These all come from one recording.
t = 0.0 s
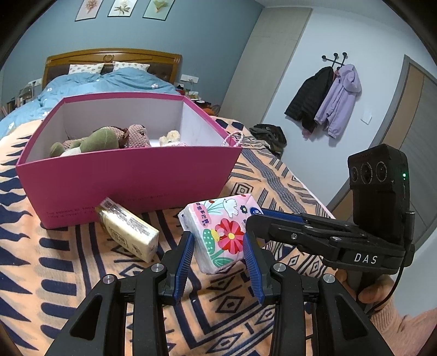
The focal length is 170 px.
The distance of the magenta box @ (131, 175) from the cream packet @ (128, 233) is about 62 millimeters.
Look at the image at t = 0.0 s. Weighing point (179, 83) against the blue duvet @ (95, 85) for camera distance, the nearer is the blue duvet @ (95, 85).
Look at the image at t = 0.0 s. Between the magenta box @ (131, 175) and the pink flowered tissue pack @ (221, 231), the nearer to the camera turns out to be the pink flowered tissue pack.
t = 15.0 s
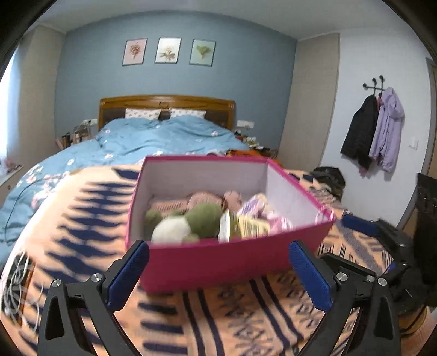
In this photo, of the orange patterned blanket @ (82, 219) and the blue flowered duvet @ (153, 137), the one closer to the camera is the orange patterned blanket.
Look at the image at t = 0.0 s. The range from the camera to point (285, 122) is 1548 millimeters.
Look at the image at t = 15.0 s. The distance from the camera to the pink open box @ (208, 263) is 174 millimeters.
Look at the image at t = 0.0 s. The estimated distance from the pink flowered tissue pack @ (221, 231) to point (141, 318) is 86 millimeters.
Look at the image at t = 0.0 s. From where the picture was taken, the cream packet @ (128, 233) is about 142 millimeters away.
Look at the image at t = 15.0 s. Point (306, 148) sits 1867 millimeters from the camera.
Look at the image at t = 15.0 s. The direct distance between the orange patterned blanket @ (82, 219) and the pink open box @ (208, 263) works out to 296 millimeters.
